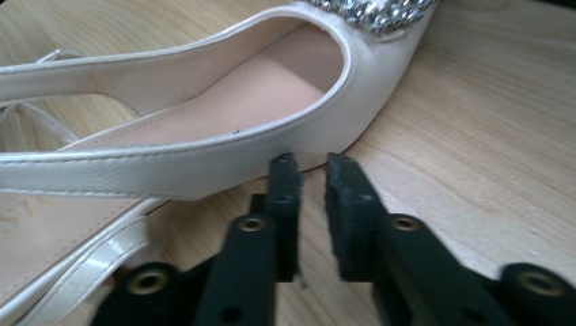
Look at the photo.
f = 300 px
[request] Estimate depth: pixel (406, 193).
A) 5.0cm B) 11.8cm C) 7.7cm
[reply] B
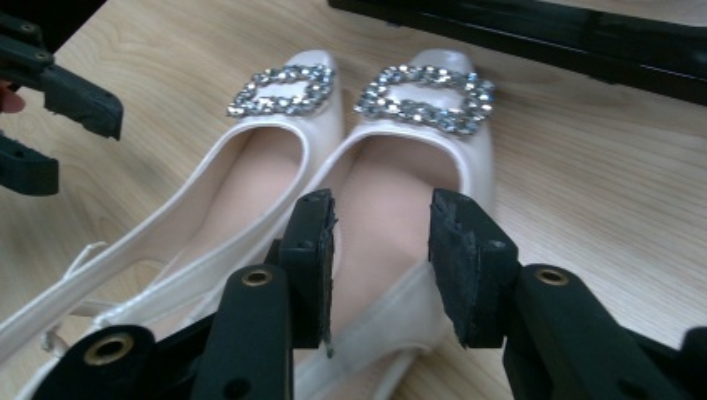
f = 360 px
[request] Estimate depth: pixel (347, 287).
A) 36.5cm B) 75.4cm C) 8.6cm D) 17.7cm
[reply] D
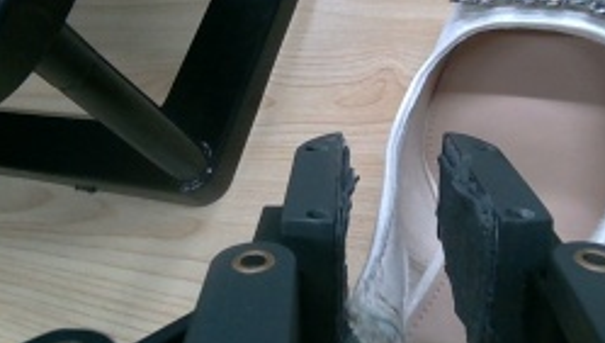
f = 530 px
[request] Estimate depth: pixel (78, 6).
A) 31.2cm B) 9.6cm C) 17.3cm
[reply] A
